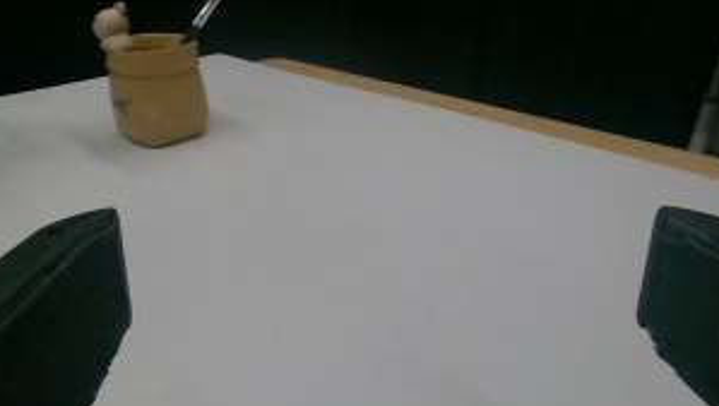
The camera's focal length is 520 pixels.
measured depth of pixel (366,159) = 16 inches
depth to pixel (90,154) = 16 inches
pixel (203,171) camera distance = 15 inches
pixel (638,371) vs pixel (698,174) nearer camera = pixel (638,371)
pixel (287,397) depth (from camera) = 8 inches
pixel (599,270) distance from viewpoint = 11 inches
